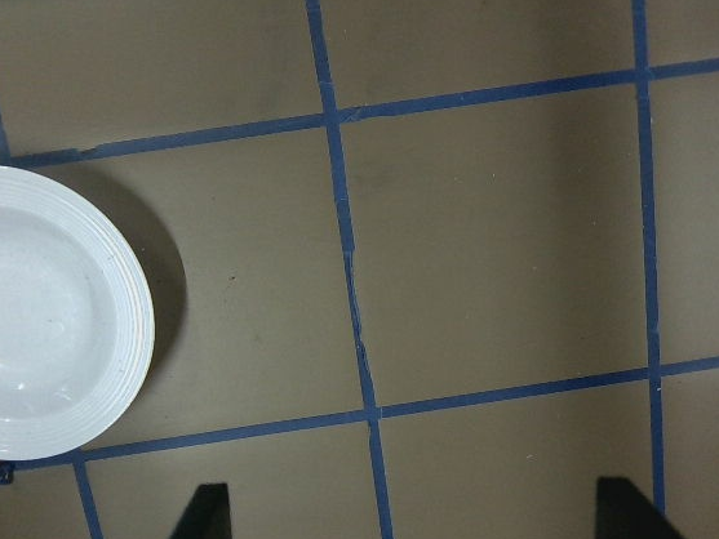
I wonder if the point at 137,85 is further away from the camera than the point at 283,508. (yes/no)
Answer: no
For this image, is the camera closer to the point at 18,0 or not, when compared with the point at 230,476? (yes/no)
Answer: yes
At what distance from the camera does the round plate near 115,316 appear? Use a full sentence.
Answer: Relative to the camera, the round plate near 115,316 sits at a depth of 44.8 cm.
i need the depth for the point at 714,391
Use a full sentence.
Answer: The z-distance from the camera to the point at 714,391 is 50.2 cm.
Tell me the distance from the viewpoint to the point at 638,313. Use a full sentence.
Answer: In camera coordinates, the point at 638,313 has a depth of 48.8 cm.
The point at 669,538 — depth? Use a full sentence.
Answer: Along the camera's viewing axis, the point at 669,538 is 11.5 cm out.
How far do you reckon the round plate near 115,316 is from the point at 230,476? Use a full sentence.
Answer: The point at 230,476 lies at a distance from the round plate near 115,316 of about 16.7 cm.
